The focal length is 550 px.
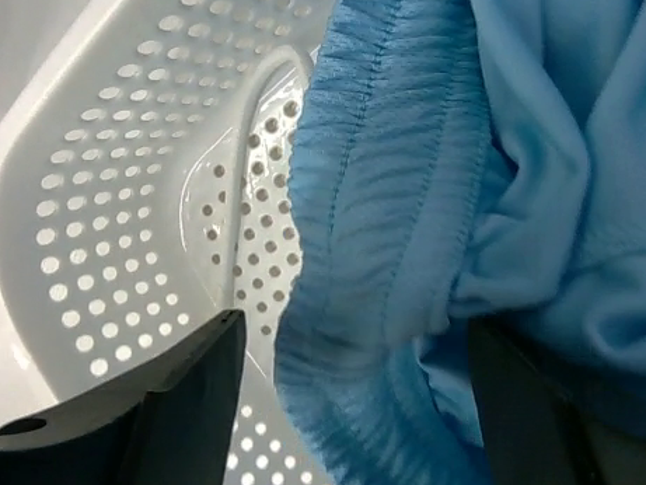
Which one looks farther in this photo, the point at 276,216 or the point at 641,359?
the point at 276,216

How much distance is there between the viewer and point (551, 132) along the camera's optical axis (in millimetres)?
110

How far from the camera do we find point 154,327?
0.257m

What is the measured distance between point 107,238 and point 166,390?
171 millimetres

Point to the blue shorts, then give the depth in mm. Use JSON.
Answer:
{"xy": [580, 161], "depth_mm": 107}

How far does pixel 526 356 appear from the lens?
10.3 centimetres

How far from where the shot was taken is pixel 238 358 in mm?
143

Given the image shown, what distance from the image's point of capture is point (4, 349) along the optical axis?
363mm

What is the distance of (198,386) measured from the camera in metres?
0.108

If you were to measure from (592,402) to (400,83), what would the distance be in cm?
7.8

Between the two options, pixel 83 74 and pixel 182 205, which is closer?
pixel 83 74

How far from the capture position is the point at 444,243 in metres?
0.119

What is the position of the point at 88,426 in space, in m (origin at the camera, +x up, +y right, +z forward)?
(-0.024, -0.031, 0.074)

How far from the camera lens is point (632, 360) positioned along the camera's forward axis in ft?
0.320

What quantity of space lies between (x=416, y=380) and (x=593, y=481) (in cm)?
7.6

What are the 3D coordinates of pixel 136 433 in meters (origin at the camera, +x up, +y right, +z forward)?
(-0.027, -0.027, 0.080)

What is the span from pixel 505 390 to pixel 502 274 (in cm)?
2.4

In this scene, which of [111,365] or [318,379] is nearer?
[318,379]
